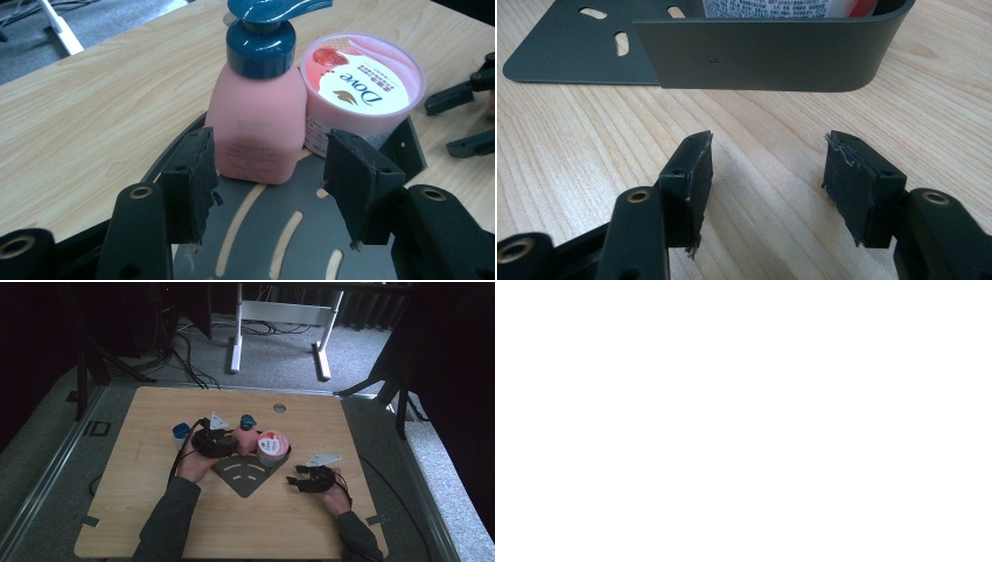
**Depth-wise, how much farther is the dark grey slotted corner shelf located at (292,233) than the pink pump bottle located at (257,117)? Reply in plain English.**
The dark grey slotted corner shelf located at (292,233) sits 5.2 cm further back.

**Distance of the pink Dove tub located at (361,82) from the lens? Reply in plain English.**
I'd estimate 19.3 cm.

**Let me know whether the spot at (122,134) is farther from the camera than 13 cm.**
Yes

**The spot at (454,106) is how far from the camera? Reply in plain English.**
Estimated at 25.2 cm.

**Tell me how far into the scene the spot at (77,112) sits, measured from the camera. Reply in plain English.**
Estimated at 27.3 cm.

